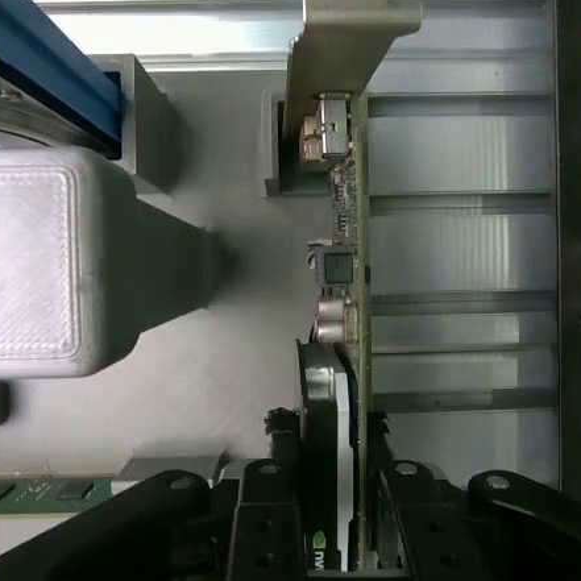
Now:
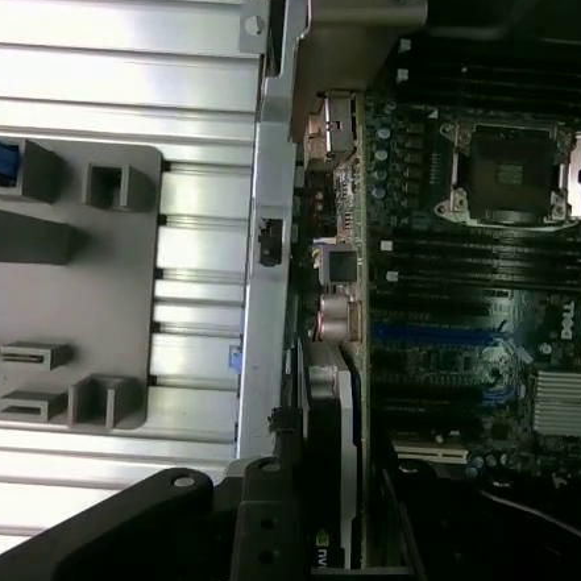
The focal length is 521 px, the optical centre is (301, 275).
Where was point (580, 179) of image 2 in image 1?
out of view
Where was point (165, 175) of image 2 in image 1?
[371, 126]
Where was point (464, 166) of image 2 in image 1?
out of view
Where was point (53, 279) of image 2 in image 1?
[184, 335]
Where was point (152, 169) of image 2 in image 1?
hidden
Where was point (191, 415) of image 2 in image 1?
hidden
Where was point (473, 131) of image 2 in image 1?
out of view
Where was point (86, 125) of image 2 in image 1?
[217, 46]
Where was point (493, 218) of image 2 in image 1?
out of view
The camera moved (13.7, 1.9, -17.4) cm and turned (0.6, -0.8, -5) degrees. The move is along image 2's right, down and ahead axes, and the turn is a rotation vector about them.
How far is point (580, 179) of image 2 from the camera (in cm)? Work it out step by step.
Match in image 1: out of view, so can't triangulate
Depth by eye ≈ 35.4 cm
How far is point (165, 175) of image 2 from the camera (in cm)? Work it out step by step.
Match in image 1: (371, 126)
Lens distortion: small
Without the rotation = (371, 126) rotated by (-0.6, 0.8, 5) degrees = (391, 139)
Disparity in x = 391 − 165 = 226 px
Pixels from centre = 391 − 301 = 90 px
Depth = (focal length × move right − pixels from centre × move ahead) ÷ disparity = (521 × 13.7 − 90 × (-17.4)) ÷ 226 = (7137.7 − (-1566)) ÷ 226 = 8703.7 ÷ 226 = 38.5 cm
